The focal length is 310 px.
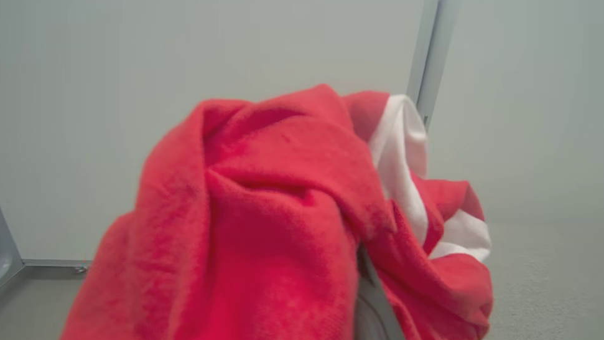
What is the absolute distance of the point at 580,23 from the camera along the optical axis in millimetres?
652

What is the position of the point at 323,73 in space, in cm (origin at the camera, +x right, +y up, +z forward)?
(4.5, 20.7, 67.2)

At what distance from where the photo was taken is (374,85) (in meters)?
0.691

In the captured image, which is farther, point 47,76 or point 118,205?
point 118,205

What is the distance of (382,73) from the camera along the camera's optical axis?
0.684m

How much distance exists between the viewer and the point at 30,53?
605 millimetres

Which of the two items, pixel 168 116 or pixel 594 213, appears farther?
pixel 594 213

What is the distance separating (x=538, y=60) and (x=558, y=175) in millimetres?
343

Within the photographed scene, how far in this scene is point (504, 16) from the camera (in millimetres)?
647

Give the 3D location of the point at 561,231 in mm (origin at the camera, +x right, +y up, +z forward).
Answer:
(404, -95, 441)

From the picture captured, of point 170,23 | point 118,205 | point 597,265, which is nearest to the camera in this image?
point 597,265

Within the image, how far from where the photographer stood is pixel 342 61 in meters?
0.666

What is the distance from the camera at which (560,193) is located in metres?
0.829

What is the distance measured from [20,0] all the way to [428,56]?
0.798 m

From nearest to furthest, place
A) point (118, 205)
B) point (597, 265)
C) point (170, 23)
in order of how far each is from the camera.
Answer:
point (597, 265) → point (170, 23) → point (118, 205)

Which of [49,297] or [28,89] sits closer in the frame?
[28,89]

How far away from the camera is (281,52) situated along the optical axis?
649 mm

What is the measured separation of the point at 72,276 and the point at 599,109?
4.798 feet

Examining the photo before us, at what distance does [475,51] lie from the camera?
675mm

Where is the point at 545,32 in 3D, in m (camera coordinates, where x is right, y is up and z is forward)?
(0.550, 0.312, 0.659)

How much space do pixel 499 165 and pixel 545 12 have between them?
1.202 feet

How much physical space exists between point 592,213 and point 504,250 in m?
0.776

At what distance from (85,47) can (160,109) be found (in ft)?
0.546
